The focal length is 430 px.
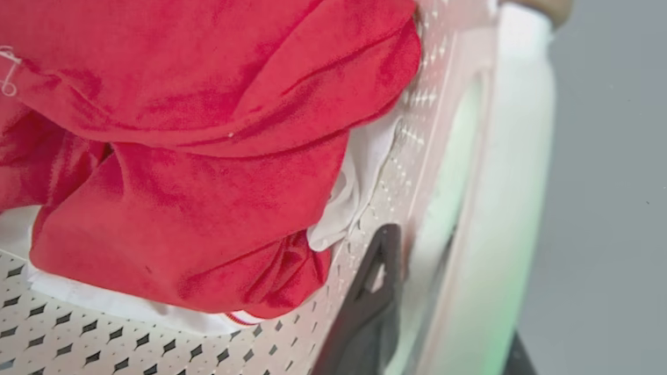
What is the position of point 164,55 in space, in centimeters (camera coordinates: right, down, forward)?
(-6.5, -5.1, 18.5)

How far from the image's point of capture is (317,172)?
181 mm

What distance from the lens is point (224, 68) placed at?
0.586 feet

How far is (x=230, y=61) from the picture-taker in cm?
17.8

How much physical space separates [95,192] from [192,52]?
75mm

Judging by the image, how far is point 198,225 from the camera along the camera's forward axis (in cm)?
18.8

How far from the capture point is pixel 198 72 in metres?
0.18

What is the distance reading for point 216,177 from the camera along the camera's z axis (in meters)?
0.19

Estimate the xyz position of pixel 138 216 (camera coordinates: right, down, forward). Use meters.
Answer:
(-0.078, 0.012, 0.191)

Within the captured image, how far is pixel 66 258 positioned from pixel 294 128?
12.6 centimetres

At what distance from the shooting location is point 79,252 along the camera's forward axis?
21.2 centimetres

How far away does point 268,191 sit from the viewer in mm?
184

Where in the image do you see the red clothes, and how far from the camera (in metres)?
(161, 118), 0.184 metres
